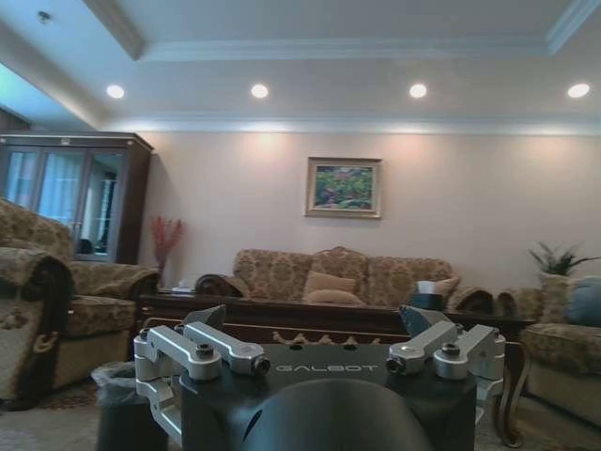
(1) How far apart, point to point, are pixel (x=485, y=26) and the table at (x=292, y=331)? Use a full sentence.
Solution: Pixel (x=485, y=26) and the table at (x=292, y=331) are 9.1 feet apart.
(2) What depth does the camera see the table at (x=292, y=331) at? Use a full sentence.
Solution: The camera is separated from the table at (x=292, y=331) by 5.3 feet.
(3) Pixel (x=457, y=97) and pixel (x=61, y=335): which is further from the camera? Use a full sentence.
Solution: Checking pixel (x=457, y=97) against pixel (x=61, y=335), the farther from the camera turns out to be pixel (x=457, y=97).
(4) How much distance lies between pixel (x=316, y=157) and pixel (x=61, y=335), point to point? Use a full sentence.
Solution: A straight line from pixel (x=316, y=157) to pixel (x=61, y=335) would be 9.6 feet long.
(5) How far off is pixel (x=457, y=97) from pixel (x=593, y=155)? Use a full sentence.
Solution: A straight line from pixel (x=593, y=155) to pixel (x=457, y=97) would be 5.1 feet long.
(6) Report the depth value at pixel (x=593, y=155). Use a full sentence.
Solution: The camera depth at pixel (x=593, y=155) is 12.2 feet.
